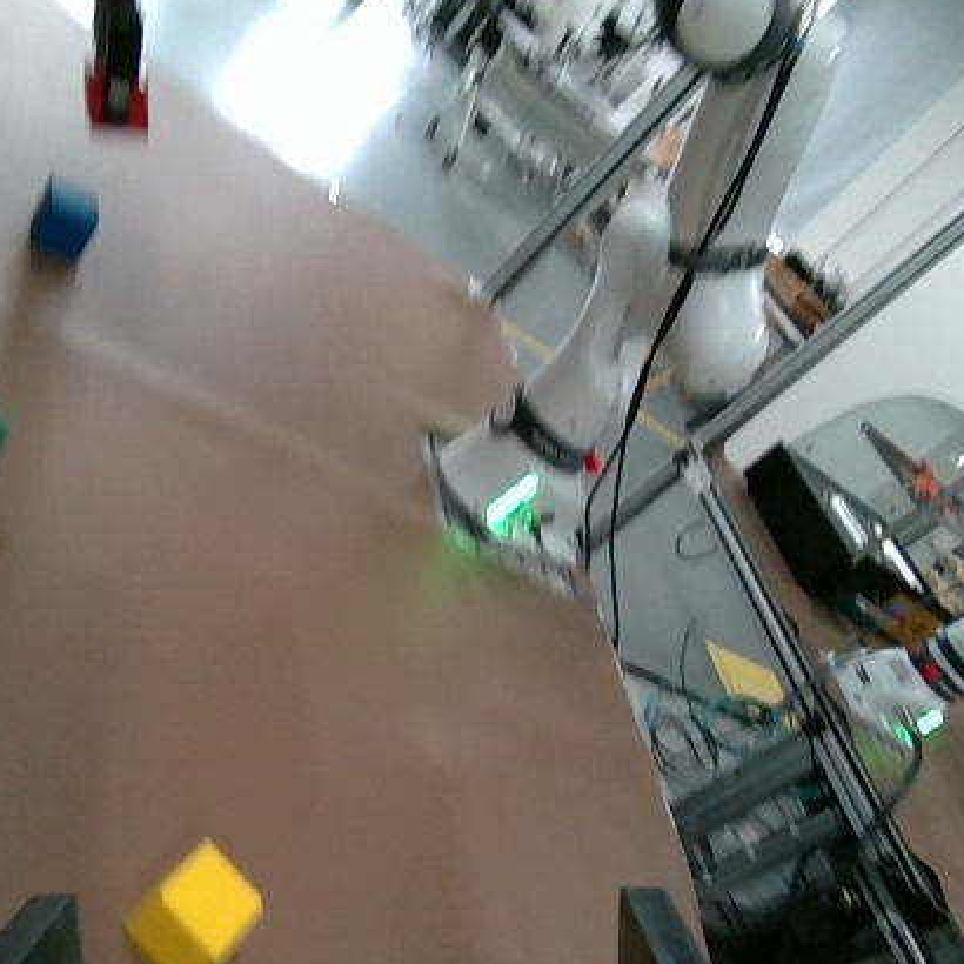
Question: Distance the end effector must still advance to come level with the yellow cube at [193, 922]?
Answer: 13.4 inches

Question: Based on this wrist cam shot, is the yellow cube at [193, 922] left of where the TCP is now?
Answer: Yep

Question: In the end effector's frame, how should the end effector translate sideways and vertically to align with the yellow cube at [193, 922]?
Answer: 4.5 inches to the left, 6.9 inches down

